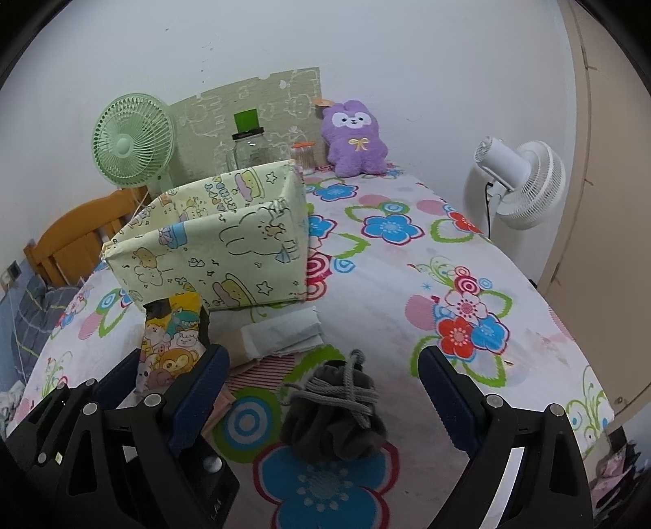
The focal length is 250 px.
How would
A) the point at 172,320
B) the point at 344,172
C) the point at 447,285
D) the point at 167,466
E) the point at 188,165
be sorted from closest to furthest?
the point at 167,466 < the point at 172,320 < the point at 447,285 < the point at 344,172 < the point at 188,165

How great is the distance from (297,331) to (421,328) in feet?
0.32

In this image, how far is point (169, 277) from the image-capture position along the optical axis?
7.75 inches

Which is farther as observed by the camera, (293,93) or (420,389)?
(293,93)

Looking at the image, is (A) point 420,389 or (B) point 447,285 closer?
(A) point 420,389

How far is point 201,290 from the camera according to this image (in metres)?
0.21

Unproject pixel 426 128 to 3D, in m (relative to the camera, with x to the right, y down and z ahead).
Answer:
(0.292, -0.429, 0.577)

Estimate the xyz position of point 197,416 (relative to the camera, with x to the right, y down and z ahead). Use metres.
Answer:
(-0.047, 0.051, 0.075)

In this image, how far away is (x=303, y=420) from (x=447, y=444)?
0.09 meters

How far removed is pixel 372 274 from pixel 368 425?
0.16 m

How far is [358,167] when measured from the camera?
0.50 metres

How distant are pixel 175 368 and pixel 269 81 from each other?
0.66 m

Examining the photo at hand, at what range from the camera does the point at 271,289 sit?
0.699ft

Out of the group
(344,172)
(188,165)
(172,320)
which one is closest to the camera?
(172,320)

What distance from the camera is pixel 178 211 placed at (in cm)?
30.2

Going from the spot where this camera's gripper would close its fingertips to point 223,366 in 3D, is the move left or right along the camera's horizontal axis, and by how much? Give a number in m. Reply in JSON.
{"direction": "left", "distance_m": 0.047}

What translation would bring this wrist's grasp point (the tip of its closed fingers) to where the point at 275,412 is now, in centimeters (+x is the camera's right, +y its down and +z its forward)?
(-3.3, 5.2, 1.9)

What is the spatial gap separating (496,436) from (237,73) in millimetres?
742

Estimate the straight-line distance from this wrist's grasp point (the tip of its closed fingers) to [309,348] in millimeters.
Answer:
57

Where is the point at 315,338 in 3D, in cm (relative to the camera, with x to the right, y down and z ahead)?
(-0.6, 4.5, 18.8)

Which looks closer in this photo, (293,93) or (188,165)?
(293,93)

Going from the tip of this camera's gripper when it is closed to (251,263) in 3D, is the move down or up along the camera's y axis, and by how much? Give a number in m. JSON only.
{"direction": "up", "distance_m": 0.049}

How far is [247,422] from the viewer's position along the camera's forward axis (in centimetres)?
14.2

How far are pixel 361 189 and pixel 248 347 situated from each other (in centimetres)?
36.2

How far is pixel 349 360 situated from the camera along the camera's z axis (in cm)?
13.4

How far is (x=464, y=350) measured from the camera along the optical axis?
16.2 centimetres

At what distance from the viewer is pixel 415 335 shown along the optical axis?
18.1cm
